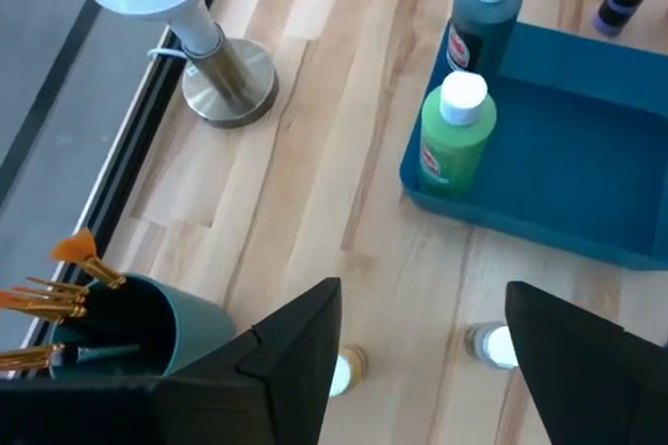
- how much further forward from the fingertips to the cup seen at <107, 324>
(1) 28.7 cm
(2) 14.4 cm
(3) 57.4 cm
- (2)
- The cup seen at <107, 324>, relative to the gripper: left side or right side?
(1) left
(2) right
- (1)
